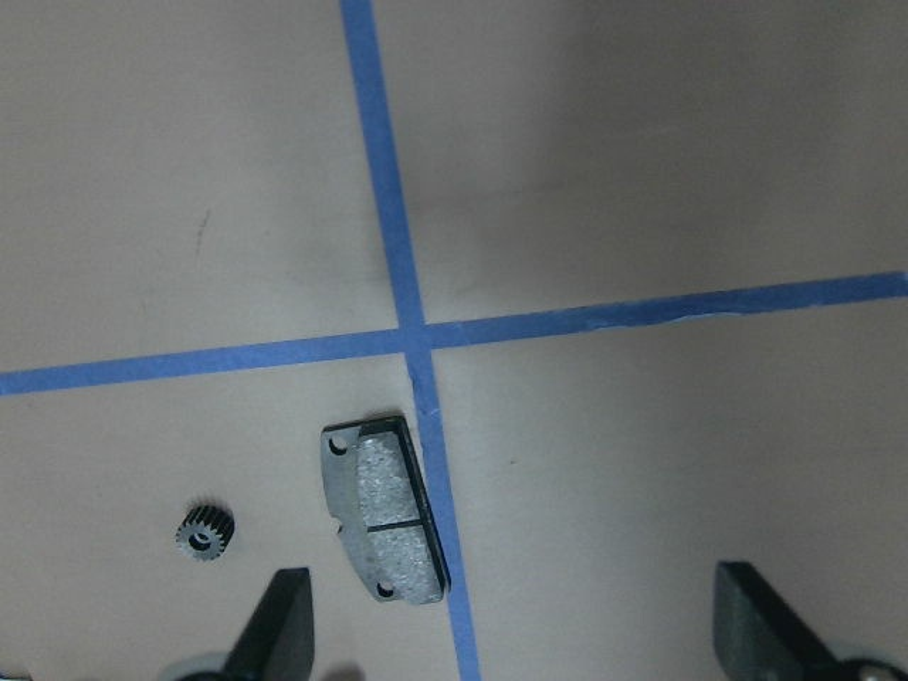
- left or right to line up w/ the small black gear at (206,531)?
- Left.
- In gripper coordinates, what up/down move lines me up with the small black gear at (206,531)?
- 3.5 cm down.
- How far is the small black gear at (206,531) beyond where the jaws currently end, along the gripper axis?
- 11.4 cm.
